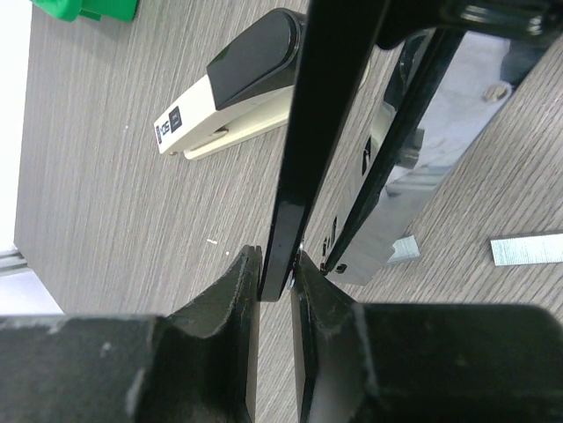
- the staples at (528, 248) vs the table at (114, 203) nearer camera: the staples
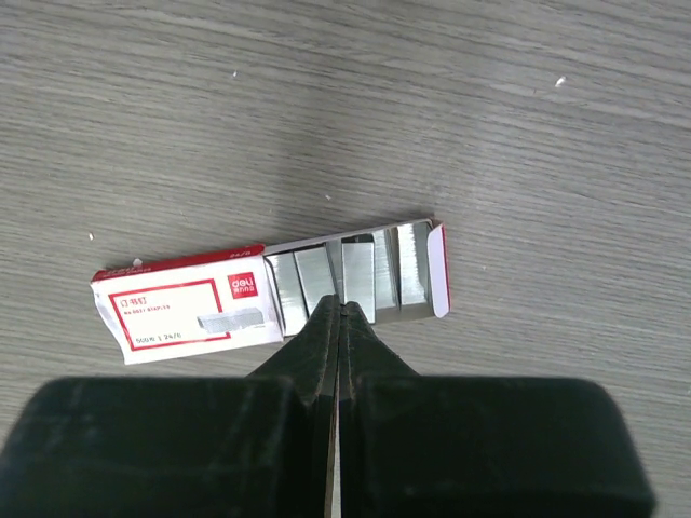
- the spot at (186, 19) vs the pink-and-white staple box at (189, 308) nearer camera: the spot at (186, 19)
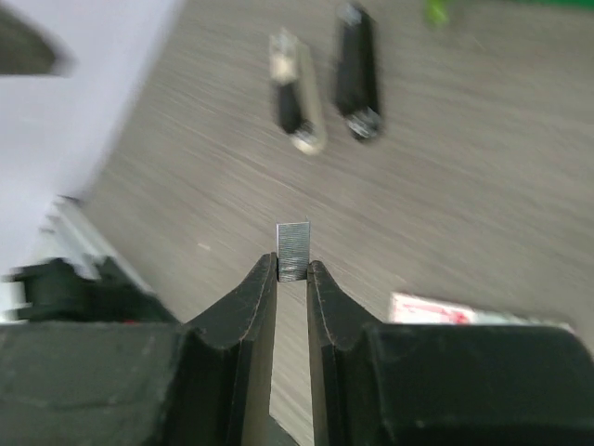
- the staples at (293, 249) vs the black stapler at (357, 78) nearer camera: the staples
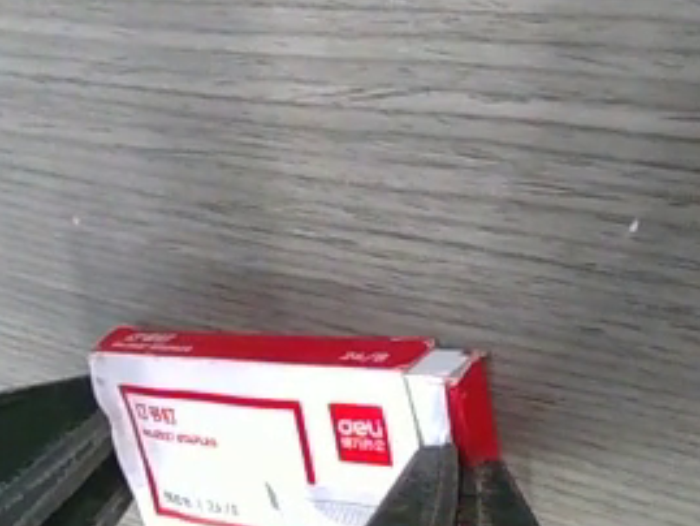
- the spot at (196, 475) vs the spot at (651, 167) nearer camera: the spot at (651, 167)
